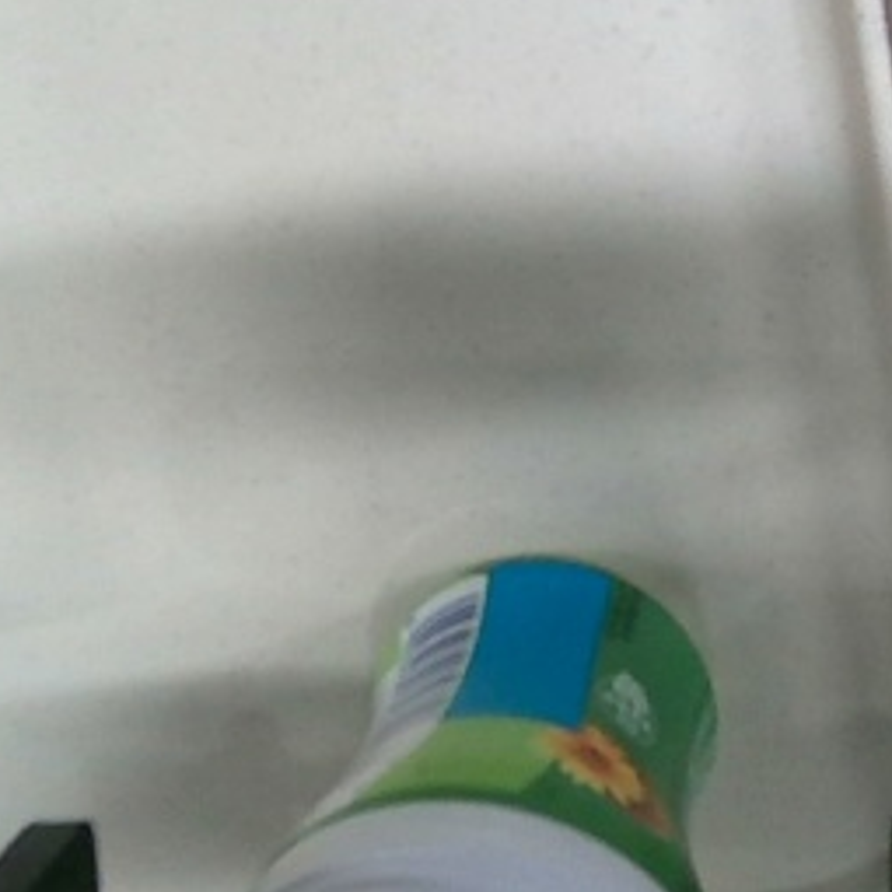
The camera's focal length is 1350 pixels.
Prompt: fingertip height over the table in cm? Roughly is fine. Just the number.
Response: 5

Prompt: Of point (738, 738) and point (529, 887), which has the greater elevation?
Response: point (529, 887)

